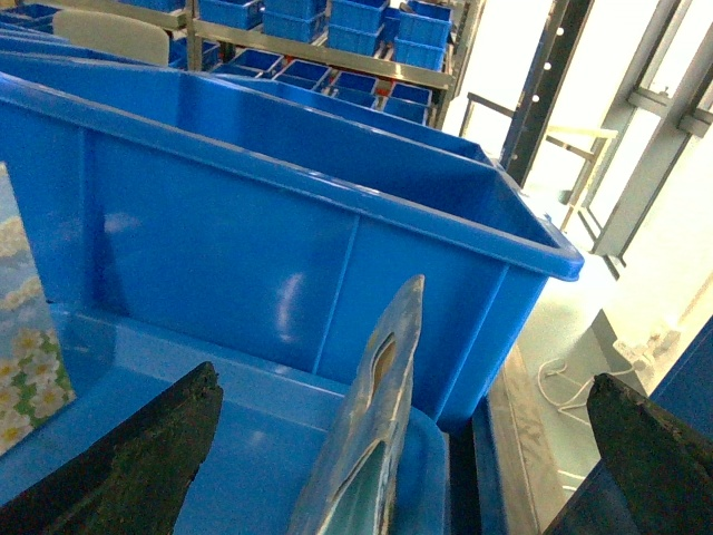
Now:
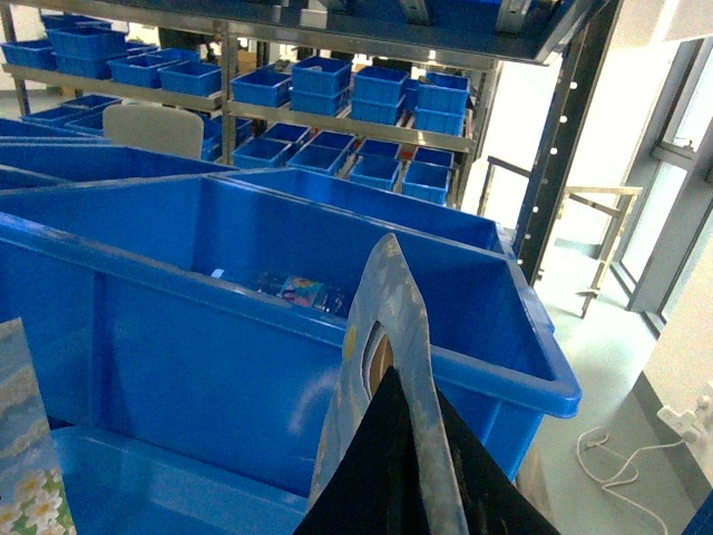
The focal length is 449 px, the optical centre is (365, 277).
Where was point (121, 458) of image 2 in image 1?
[115, 334]
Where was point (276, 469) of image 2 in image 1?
[276, 345]
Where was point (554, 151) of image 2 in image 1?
[547, 65]
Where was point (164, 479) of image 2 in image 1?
[161, 354]
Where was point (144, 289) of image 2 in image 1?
[138, 149]
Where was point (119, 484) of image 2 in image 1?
[114, 360]
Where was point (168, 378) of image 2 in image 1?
[164, 250]
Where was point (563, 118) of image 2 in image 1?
[559, 29]
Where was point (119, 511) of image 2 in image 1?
[117, 382]
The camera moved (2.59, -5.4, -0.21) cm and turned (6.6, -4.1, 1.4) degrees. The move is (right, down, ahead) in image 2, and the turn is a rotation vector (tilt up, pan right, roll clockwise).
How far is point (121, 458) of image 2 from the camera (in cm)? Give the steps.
Same point in image 1: (115, 334)
Lens distortion: small
Without the rotation = (115, 334) rotated by (-6.6, 4.1, -1.4) degrees = (153, 390)
Disparity in y = 390 − 458 = -68 px
Pixels from centre = 390 − 277 = 113 px
Depth = (focal length × move down − pixels from centre × move ahead) / disparity = (449 × (-5.4) − 113 × (-0.21)) / (-68) = (-2424.6 − (-23.73)) / (-68) = -2400.87 / (-68) = 35.3 cm
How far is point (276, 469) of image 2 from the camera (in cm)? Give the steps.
Same point in image 1: (276, 345)
Lens distortion: small
Without the rotation = (276, 345) rotated by (-6.6, 4.1, -1.4) degrees = (310, 400)
Disparity in y = 400 − 469 = -69 px
Pixels from centre = 400 − 277 = 123 px
Depth = (focal length × move down − pixels from centre × move ahead) / disparity = (449 × (-5.4) − 123 × (-0.21)) / (-69) = (-2424.6 − (-25.83)) / (-69) = -2398.77 / (-69) = 34.8 cm
